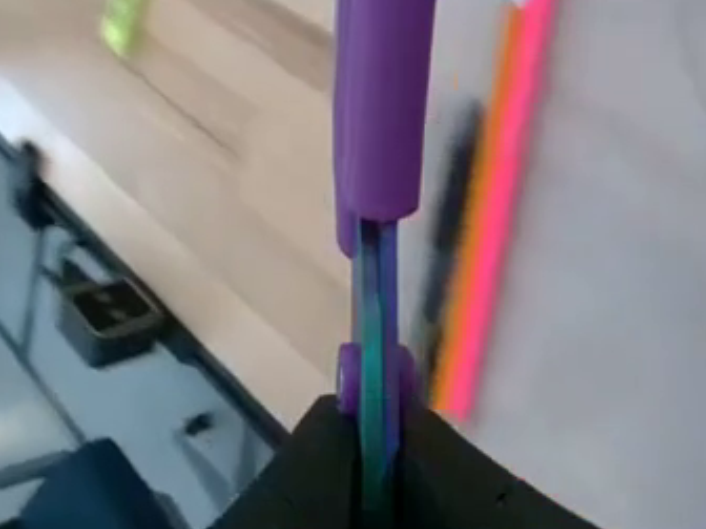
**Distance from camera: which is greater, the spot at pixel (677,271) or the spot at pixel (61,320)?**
the spot at pixel (61,320)

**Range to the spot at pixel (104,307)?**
37.5 cm

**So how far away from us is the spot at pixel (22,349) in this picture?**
245.4 cm

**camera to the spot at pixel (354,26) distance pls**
8.8 cm

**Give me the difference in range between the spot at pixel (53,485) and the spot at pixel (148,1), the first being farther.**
86.1 cm

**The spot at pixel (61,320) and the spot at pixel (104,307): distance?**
2.6 cm

